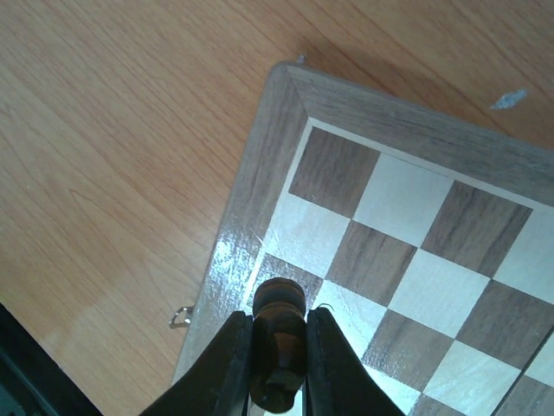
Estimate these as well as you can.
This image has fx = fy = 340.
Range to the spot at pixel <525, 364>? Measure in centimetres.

13.6 centimetres or so.

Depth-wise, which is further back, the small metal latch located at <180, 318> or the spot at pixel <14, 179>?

The spot at pixel <14, 179> sits farther back.

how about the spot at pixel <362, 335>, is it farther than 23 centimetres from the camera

Nope.

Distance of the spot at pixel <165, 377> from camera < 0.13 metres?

Nope.

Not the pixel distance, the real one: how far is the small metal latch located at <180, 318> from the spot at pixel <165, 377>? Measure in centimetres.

I get 6.2 centimetres.

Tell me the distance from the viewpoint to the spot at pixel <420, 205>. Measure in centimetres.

The camera is 13.6 centimetres from the spot at pixel <420, 205>.

